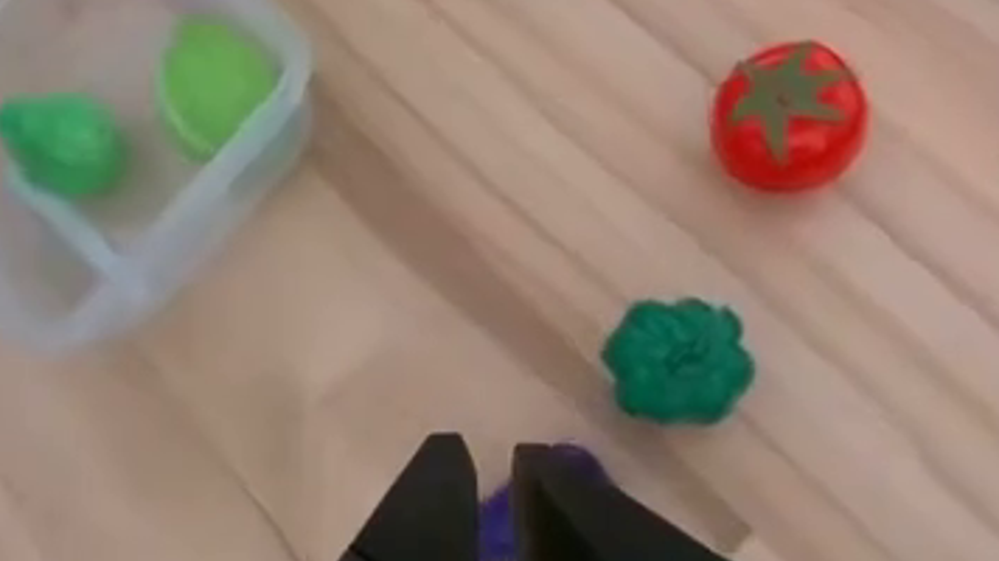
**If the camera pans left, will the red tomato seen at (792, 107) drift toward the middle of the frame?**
no

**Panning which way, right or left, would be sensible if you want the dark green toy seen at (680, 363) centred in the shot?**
right

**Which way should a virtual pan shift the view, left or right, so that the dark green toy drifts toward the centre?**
right

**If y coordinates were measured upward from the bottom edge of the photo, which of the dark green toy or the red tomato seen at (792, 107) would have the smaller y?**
the dark green toy

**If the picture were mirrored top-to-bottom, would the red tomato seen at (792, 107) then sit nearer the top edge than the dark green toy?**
no

